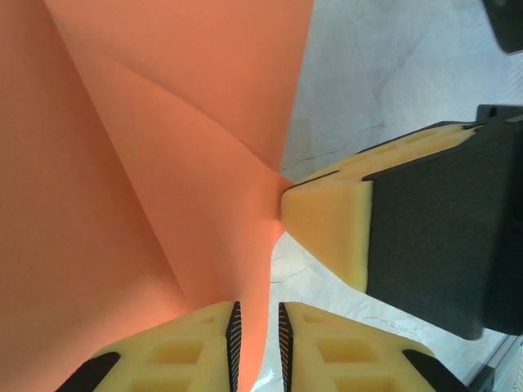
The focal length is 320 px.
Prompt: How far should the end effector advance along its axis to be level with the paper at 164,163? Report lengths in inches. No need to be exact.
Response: 1 inch

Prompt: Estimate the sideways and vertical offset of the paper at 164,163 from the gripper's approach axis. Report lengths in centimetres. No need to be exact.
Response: left by 3 centimetres, then up by 4 centimetres

